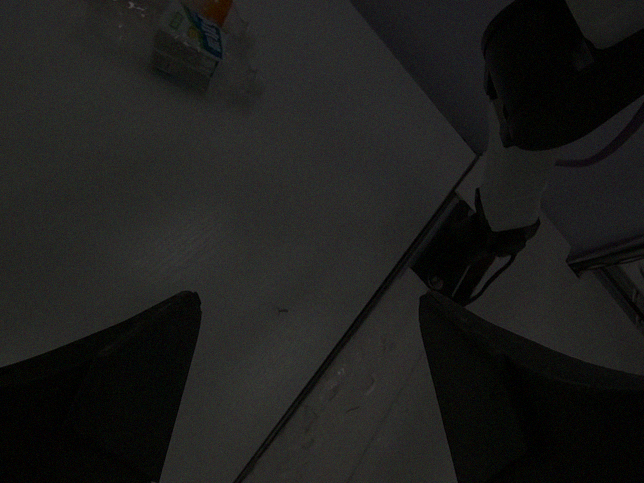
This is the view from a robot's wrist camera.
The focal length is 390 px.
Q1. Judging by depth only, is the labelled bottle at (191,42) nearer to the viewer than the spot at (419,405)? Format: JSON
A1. {"estimate": true}

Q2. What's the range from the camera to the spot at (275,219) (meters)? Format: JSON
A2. {"estimate_m": 0.466}

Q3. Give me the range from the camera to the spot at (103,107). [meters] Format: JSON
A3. {"estimate_m": 0.401}

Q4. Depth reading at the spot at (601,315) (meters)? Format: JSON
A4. {"estimate_m": 0.796}

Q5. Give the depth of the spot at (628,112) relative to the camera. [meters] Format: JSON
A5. {"estimate_m": 0.624}

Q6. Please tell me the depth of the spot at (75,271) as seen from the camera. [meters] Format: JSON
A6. {"estimate_m": 0.339}

